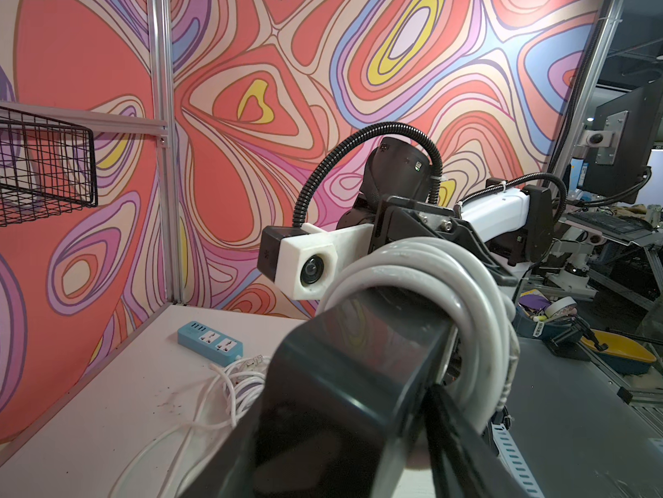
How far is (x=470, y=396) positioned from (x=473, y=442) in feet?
0.098

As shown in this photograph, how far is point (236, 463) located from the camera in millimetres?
68

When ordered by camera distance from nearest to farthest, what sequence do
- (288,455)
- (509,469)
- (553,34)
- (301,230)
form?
1. (288,455)
2. (301,230)
3. (509,469)
4. (553,34)

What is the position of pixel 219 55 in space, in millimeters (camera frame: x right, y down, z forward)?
(-264, -434, 679)

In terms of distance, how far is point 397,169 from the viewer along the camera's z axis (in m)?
0.273

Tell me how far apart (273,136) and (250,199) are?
170 mm

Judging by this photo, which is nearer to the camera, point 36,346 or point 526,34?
point 36,346

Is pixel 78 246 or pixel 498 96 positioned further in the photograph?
pixel 498 96

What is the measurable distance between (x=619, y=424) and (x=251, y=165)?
3.453 ft

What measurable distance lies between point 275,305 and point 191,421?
398mm

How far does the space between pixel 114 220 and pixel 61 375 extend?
0.291m

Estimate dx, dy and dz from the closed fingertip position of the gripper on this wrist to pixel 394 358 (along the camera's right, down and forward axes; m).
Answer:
(0.009, -0.024, -0.028)

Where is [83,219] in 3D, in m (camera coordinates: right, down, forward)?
(-0.472, -0.053, 0.566)

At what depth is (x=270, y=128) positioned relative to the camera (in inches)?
28.30

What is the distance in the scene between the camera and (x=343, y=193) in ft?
2.483

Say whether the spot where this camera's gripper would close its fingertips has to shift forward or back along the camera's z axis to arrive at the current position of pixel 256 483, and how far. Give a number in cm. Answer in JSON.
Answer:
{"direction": "back", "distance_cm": 2.1}

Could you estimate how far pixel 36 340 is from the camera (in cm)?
50.3

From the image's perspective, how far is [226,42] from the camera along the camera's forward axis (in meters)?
0.669

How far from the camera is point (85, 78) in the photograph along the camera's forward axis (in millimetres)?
527

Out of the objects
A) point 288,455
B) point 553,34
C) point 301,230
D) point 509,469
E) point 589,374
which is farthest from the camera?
point 589,374

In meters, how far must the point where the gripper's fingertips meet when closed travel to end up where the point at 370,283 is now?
0.039

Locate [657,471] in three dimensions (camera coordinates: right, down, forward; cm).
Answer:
(63.3, 40.4, 49.9)

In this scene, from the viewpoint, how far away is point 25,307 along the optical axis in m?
0.482

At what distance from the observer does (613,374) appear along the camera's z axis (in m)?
0.724

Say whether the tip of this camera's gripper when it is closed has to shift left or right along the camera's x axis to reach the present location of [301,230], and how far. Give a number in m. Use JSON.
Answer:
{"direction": "left", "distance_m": 0.026}

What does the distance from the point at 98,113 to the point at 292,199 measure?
412 millimetres

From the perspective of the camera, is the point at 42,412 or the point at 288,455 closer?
the point at 288,455
